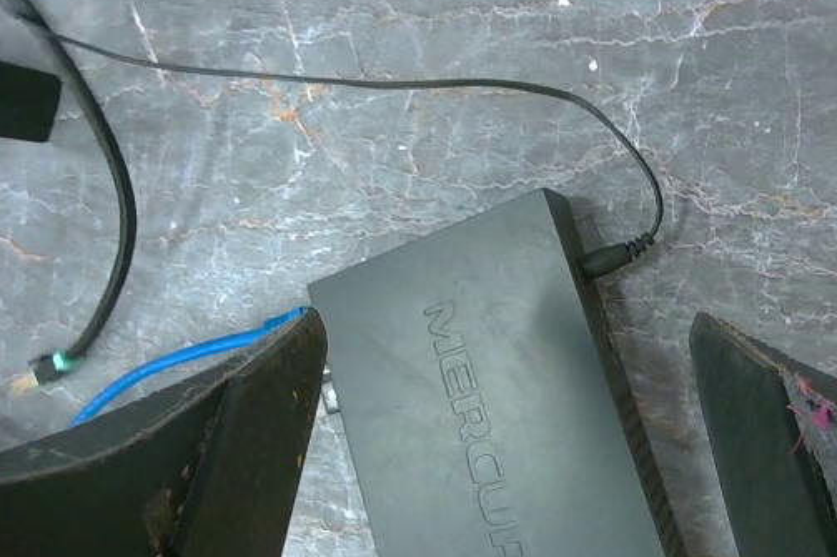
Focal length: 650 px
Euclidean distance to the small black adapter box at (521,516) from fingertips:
3.5 inches
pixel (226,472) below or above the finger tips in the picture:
below
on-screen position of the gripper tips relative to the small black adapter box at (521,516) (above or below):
above
